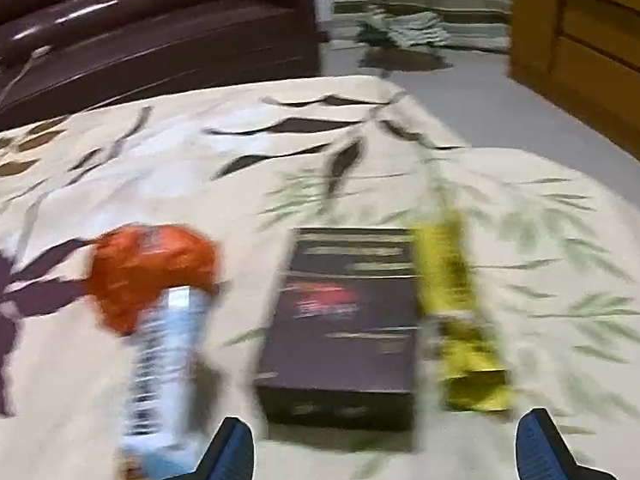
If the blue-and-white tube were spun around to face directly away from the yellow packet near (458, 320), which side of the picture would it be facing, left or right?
Left

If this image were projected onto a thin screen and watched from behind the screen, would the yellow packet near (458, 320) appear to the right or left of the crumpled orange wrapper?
Left

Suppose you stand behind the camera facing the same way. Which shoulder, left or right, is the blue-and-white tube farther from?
Right

